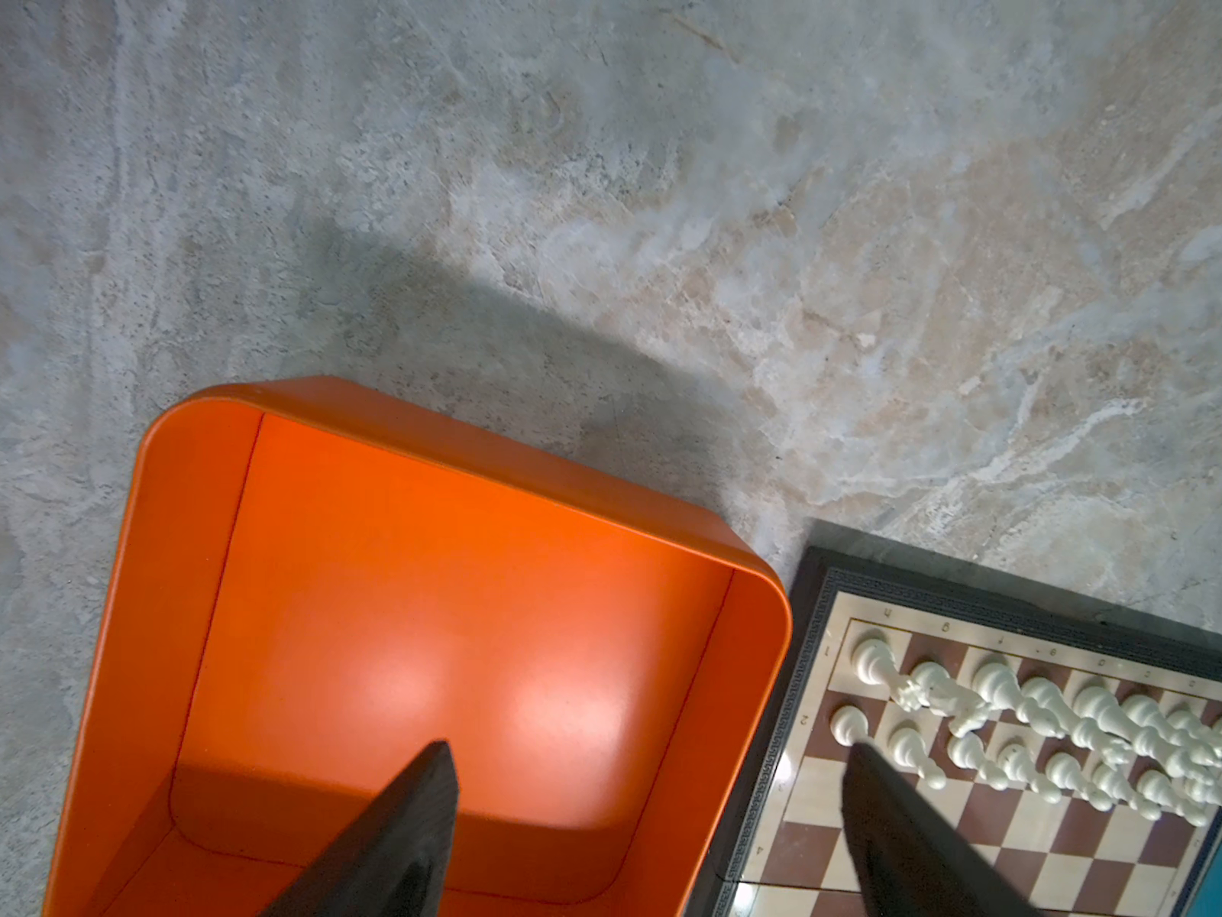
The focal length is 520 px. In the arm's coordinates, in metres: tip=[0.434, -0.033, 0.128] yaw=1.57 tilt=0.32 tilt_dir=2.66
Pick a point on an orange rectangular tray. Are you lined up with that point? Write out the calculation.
Orange rectangular tray: at (186, 555)
Going straight down, the gripper lands at: (599, 552)
Gap right in the image ≈ -0.127 m
Gap up in the image ≈ 0.016 m
Image right, in the arm's axes = (cos(yaw), sin(yaw)) = (cos(1.57), sin(1.57)) = (0.001, 1.000)
Image up, in the arm's axes = (-sin(yaw), cos(yaw)) = (-1.000, 0.001)
Move = gap right * image right + gap up * image up = -0.127 * (0.001, 1.000) + 0.016 * (-1.000, 0.001) = (-0.016, -0.127) m
Target = tip + move = (0.434, -0.033) + (-0.016, -0.127) = (0.418, -0.160) m
Distance to move = sqrt((-0.016)^2 + (-0.127)^2) = 0.128 m
Lined up (within 0.02 m)? 0.128 >= 0.02, so no
